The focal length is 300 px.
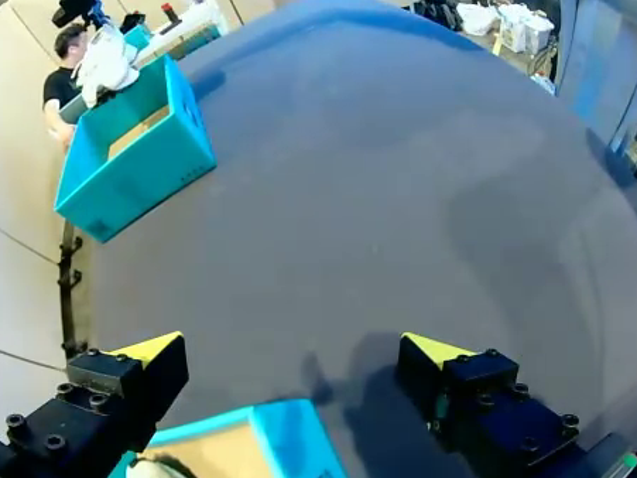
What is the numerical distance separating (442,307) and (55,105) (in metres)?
1.85

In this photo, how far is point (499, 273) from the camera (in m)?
0.31

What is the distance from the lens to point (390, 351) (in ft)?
1.02

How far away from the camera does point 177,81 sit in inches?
20.39

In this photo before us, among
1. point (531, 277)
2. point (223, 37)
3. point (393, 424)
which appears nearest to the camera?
point (393, 424)

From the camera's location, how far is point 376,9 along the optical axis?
0.68 m

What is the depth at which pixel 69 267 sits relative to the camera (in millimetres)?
1642

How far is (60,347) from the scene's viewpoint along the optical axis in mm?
1206

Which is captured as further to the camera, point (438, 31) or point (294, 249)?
point (438, 31)

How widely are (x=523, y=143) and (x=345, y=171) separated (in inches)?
11.83

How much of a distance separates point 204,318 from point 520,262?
0.42m

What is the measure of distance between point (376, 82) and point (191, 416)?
0.63 m

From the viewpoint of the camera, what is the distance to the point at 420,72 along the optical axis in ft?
1.64

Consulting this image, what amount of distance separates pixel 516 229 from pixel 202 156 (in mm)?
499

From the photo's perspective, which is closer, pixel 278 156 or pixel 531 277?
pixel 531 277

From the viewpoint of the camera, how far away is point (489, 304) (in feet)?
0.99

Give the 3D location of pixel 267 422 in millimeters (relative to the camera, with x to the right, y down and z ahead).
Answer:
(-35, 136, 189)

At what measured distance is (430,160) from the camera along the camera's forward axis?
407 mm

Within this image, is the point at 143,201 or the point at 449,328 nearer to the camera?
the point at 449,328

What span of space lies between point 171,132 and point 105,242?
29.3cm

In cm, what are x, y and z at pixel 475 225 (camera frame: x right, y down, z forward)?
(20.3, -1.5, 34.9)

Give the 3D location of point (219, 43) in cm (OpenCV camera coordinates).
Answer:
(-32.3, -66.0, 81.1)

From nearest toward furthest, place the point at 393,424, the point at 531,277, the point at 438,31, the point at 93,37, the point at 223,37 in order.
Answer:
the point at 393,424 < the point at 531,277 < the point at 93,37 < the point at 438,31 < the point at 223,37
